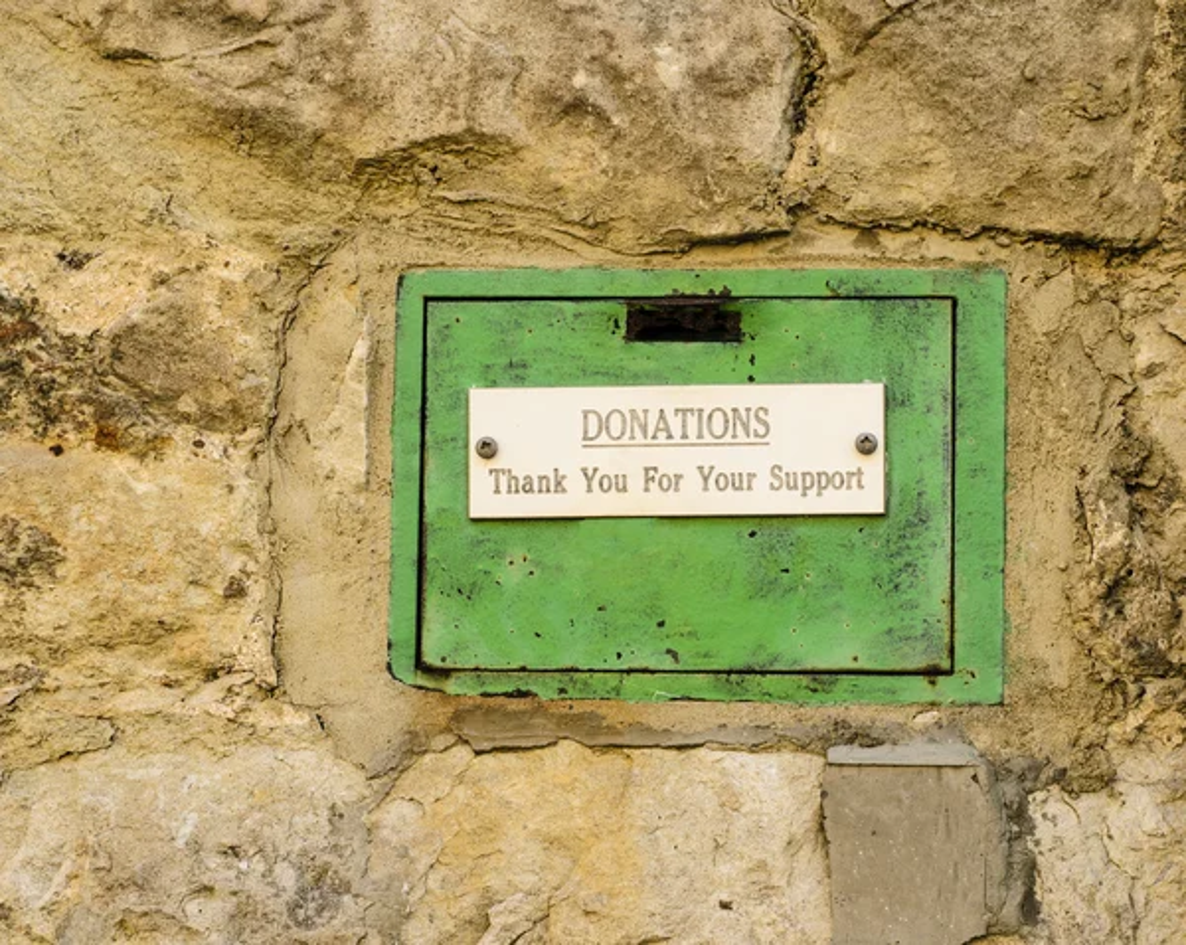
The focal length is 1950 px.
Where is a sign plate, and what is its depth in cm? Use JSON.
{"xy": [678, 451], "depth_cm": 70.6}
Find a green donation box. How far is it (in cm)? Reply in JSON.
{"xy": [698, 483], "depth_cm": 70.5}
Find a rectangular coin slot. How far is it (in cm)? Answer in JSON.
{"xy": [682, 321], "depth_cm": 71.6}
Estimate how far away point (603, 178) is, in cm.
71.1
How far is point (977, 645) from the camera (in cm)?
70.7
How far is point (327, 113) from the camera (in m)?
0.708
